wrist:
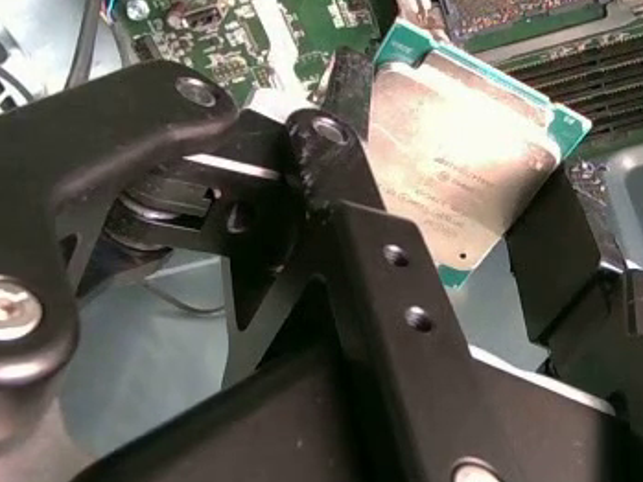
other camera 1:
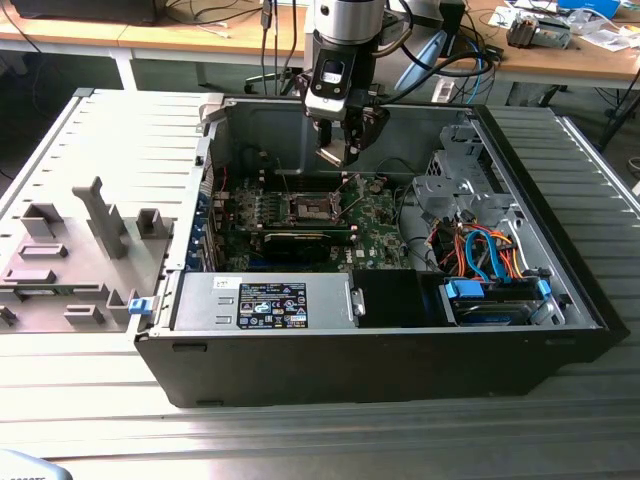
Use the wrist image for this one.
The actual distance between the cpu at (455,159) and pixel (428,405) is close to 8 centimetres.
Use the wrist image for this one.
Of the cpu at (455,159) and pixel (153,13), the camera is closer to the cpu at (455,159).
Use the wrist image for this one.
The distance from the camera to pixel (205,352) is 29 centimetres.
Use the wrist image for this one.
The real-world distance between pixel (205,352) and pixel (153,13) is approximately 13 centimetres.
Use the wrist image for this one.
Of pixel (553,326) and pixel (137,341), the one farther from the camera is pixel (137,341).
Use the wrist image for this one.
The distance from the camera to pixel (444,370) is 8 centimetres.
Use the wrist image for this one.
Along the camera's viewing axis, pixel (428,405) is 7 centimetres out.
